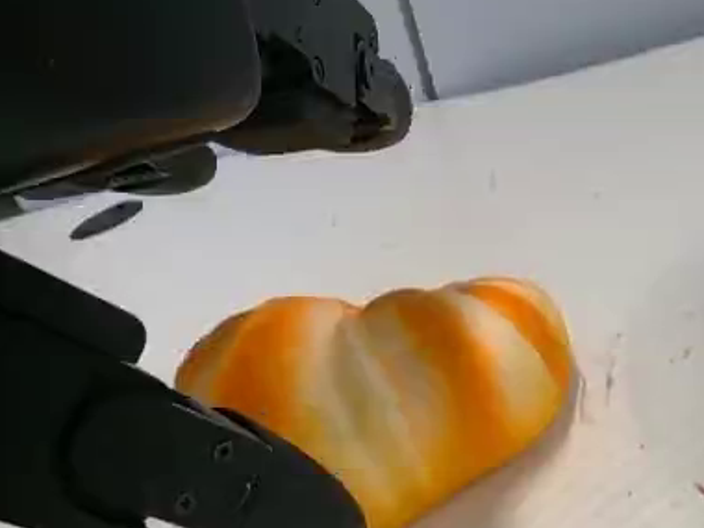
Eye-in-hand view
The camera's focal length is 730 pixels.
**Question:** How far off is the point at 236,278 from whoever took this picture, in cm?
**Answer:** It's roughly 34.7 cm from the lens.

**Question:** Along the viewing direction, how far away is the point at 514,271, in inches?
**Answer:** Looks like 10.4 in.

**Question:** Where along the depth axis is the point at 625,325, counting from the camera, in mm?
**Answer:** Maybe 216 mm.

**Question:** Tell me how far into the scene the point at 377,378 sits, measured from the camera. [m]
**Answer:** 0.164 m, roughly.

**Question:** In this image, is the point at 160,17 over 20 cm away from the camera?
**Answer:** No

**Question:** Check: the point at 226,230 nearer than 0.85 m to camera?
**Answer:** Yes

